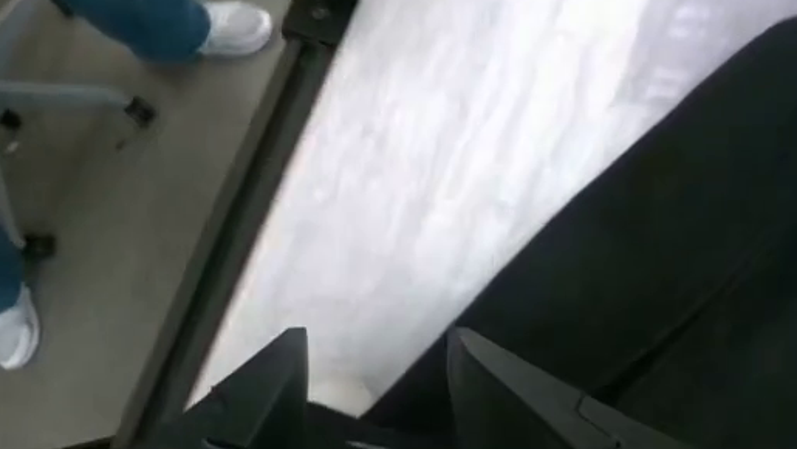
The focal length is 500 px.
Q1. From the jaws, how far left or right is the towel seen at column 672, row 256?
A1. Right: 8 centimeters.

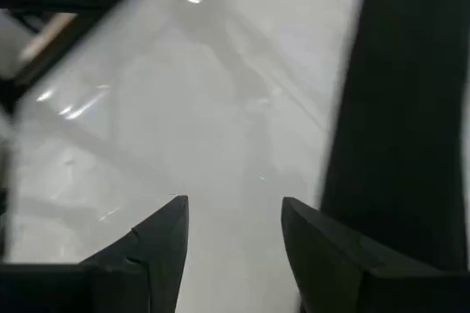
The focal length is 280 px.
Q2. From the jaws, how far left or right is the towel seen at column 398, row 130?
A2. Right: 9 centimeters.

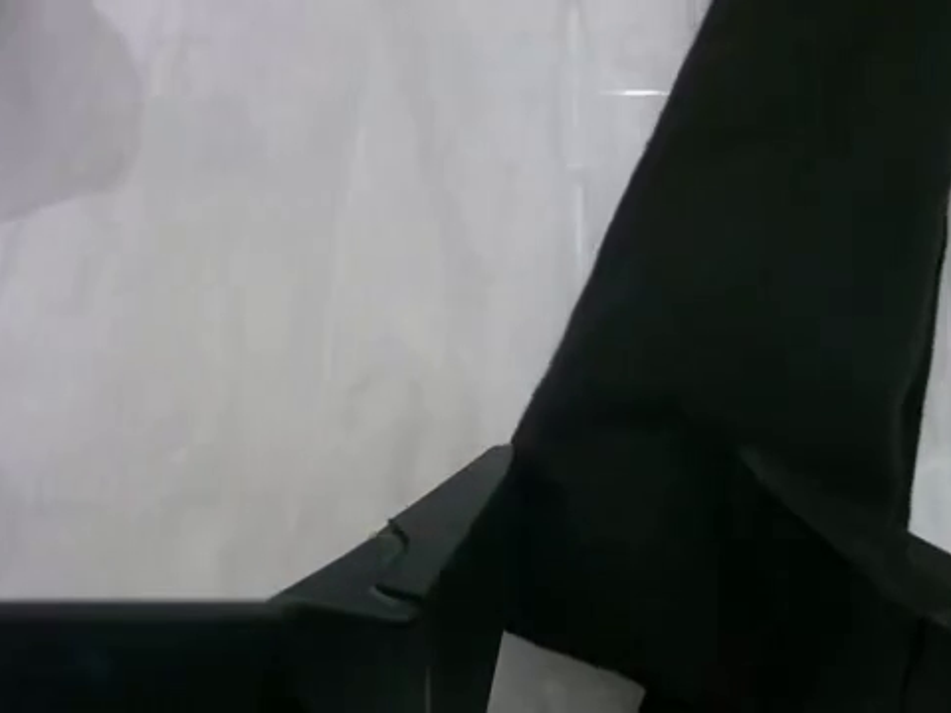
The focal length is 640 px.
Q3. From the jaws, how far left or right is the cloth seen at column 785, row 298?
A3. Right: 3 centimeters.

